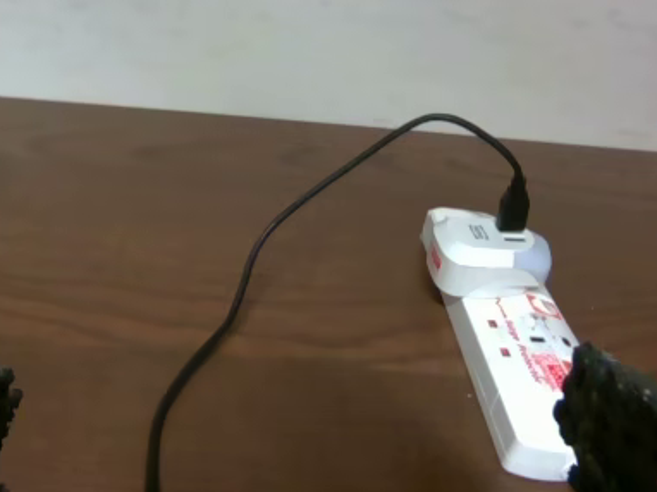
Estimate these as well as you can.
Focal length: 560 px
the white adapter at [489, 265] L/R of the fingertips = Right
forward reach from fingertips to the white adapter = 0.209 m
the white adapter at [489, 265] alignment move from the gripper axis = 0.125 m right, then 0.096 m down
